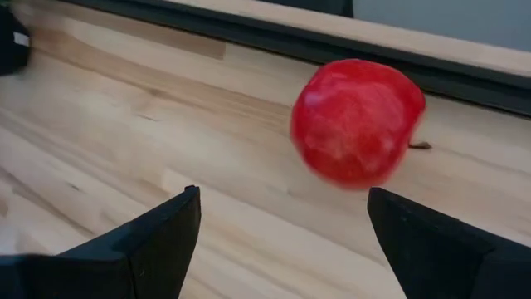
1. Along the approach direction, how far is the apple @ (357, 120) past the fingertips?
3.9cm
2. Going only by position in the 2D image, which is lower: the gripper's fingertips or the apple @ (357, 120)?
the gripper's fingertips
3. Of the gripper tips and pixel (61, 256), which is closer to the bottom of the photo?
pixel (61, 256)
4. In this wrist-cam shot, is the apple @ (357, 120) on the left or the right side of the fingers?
right
